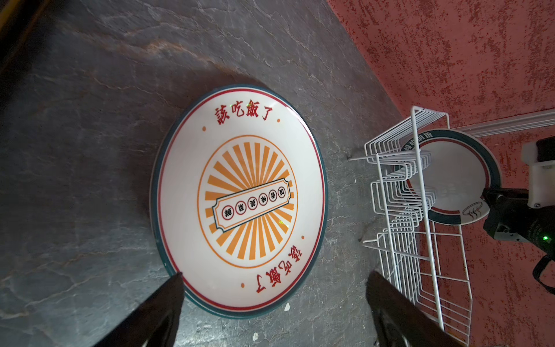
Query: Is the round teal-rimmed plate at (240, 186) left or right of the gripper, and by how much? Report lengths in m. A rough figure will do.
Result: Left by 0.03 m
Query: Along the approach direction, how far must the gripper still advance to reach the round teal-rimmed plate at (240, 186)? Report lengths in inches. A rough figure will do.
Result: 4 in
